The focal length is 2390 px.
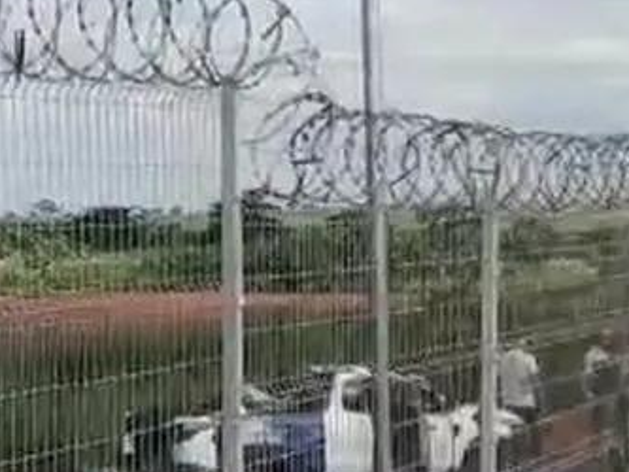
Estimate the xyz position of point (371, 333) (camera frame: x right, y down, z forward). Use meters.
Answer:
(0.20, 0.35, 8.51)

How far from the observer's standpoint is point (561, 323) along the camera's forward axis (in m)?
10.5

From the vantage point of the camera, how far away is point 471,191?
9.39 m

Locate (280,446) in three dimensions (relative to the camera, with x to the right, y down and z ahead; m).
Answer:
(-0.11, 0.69, 7.81)

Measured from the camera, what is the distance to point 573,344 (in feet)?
35.0

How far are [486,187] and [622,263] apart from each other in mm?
2250

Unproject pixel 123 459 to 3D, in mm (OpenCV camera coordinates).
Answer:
(-544, 638, 6803)

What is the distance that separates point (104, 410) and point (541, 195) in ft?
12.6

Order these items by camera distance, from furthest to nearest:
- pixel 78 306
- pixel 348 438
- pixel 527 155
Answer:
pixel 527 155
pixel 348 438
pixel 78 306

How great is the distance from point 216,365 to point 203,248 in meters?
0.37

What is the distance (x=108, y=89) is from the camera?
21.6 ft

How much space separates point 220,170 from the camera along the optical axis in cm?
730

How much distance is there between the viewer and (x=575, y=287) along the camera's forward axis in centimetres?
1082

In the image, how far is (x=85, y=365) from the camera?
6543mm

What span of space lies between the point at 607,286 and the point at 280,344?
3831 mm

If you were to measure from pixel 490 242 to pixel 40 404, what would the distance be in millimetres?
3526

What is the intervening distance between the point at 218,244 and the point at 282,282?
1.83 feet

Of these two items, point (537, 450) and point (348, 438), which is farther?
point (537, 450)

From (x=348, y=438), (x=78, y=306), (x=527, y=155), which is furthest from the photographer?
(x=527, y=155)

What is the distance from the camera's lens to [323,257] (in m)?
8.09

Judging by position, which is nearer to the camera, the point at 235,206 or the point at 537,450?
the point at 235,206

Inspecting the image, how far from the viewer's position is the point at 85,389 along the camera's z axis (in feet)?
21.4
